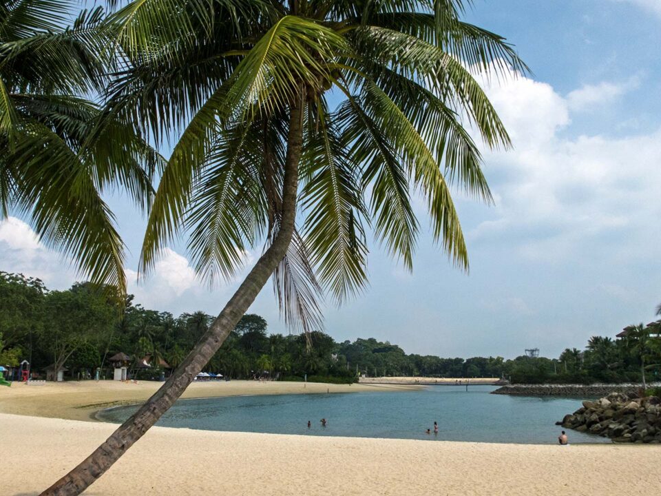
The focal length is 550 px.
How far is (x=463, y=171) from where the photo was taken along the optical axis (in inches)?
214

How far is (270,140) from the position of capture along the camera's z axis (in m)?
5.96

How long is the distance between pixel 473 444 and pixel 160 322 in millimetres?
70822

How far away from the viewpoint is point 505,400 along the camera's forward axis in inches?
2436

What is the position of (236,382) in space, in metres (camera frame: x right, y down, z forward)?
(-12.47, 17.83, 73.36)

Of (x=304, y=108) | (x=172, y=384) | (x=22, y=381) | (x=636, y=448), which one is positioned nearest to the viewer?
(x=172, y=384)

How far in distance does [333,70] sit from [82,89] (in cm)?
260

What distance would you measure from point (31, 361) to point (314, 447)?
50784 millimetres

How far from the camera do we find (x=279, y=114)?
19.4 feet

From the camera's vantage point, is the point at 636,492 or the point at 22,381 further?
the point at 22,381

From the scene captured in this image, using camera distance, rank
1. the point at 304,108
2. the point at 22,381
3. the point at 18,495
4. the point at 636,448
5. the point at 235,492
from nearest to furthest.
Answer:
the point at 304,108 < the point at 18,495 < the point at 235,492 < the point at 636,448 < the point at 22,381

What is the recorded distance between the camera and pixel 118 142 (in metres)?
4.93

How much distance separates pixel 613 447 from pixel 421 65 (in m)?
12.3

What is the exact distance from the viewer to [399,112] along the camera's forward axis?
16.2 ft

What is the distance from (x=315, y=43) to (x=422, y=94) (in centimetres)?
177

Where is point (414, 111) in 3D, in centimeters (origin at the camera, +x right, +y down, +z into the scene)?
(85, -138, 563)

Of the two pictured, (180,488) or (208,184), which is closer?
(208,184)

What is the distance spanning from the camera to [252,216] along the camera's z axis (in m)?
6.15

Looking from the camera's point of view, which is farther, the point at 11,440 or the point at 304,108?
the point at 11,440

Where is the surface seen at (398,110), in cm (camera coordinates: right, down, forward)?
(60, -123, 493)

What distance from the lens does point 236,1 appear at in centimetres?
481

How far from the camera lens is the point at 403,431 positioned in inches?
1123

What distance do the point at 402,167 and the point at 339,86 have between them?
3.62 feet
